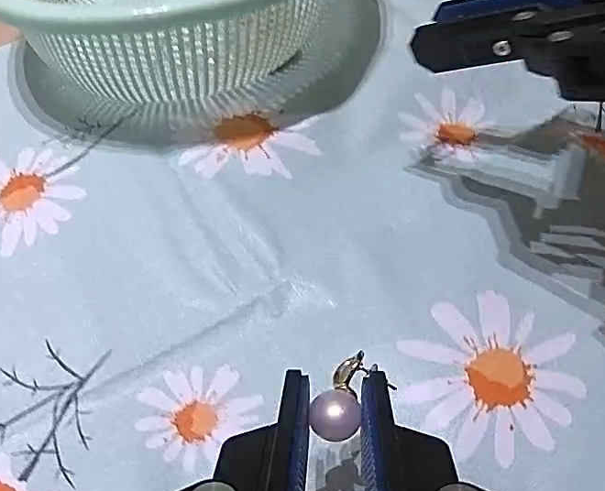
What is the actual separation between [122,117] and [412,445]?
0.219 meters

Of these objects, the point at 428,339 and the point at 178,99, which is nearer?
the point at 428,339

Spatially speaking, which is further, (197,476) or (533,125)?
(533,125)

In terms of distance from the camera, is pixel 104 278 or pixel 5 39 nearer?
pixel 104 278

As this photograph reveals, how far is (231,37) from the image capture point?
22.1 centimetres

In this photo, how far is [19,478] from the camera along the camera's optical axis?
0.160 meters

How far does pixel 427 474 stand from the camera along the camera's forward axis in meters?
0.086

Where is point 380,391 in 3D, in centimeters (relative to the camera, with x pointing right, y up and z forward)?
(1.6, -3.1, 11.5)

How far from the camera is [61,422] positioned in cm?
17.3

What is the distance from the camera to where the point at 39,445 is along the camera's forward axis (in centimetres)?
16.8

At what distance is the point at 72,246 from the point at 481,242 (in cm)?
16.5

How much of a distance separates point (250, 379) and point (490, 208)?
12.4 cm

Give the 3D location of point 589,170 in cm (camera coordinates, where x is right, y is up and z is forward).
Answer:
(13.8, 3.6, 24.6)

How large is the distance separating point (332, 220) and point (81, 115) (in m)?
0.136

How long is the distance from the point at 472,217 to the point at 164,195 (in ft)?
0.424

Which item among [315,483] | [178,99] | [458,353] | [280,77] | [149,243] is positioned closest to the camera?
[315,483]

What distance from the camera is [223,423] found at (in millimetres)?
178

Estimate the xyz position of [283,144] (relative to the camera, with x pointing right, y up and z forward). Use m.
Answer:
(-0.009, 0.045, 0.249)

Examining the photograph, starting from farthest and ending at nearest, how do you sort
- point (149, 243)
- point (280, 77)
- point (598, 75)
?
point (280, 77) → point (149, 243) → point (598, 75)

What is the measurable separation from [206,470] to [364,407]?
0.261 ft

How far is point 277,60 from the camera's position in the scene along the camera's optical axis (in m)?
0.262

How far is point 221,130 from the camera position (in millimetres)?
253

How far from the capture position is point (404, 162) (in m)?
0.248
